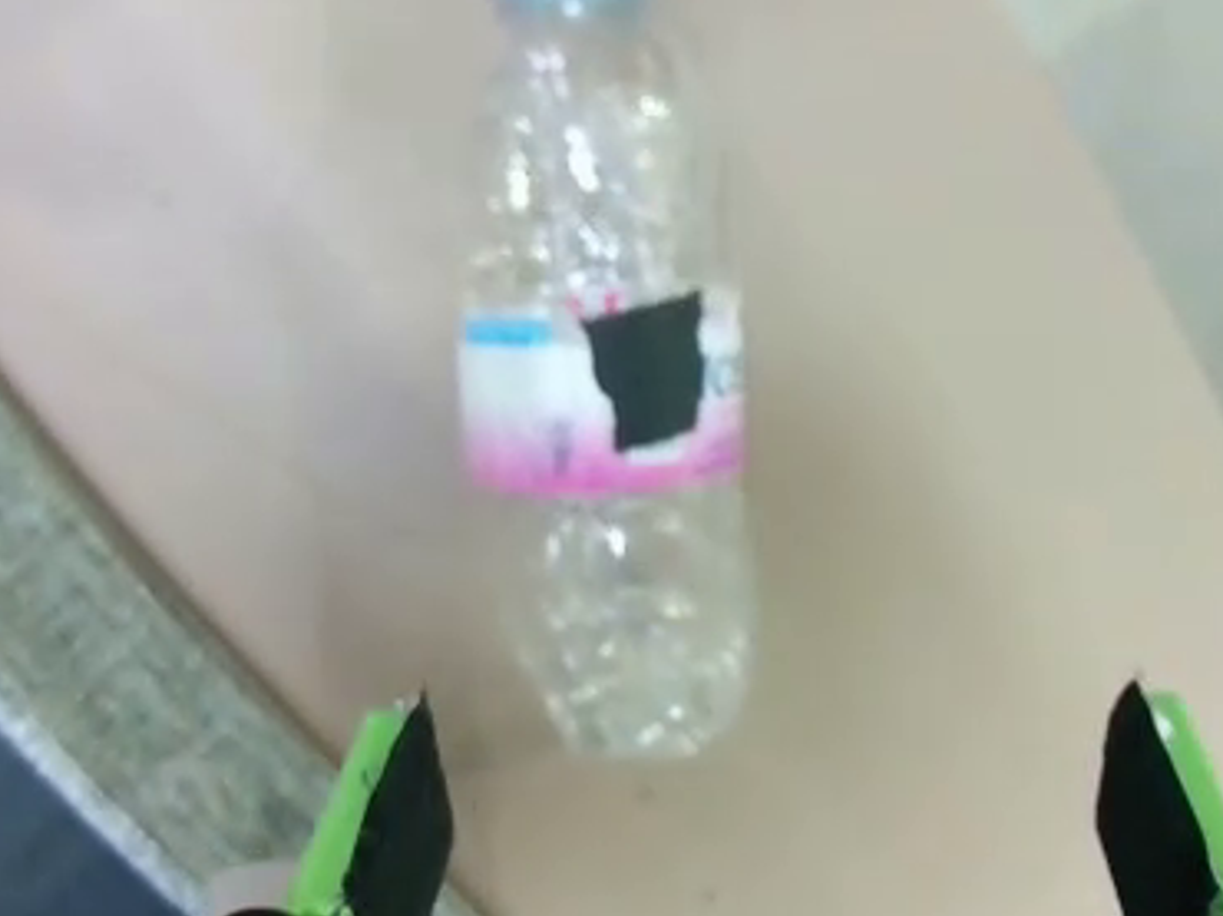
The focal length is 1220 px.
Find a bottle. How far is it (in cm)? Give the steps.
Pixel: (599, 372)
Opposite edges: (465, 324), (739, 314)
Span in pixels = √((739 − 465)² + (324 − 314)²) = 274 px
Actual span ≈ 5.1 cm
Depth = focal length × actual span / span in pixels = 1220 × 5.1 / 274 = 22.7 cm
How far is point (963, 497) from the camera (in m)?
0.29
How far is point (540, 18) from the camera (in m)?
0.22
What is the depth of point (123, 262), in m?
0.24
